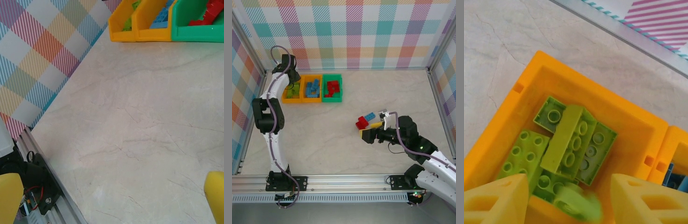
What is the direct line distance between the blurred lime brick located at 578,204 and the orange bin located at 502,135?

~0.091 m

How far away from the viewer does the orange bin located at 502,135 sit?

~0.145 m

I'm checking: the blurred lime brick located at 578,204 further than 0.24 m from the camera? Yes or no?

no

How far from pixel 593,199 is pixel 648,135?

~0.080 m

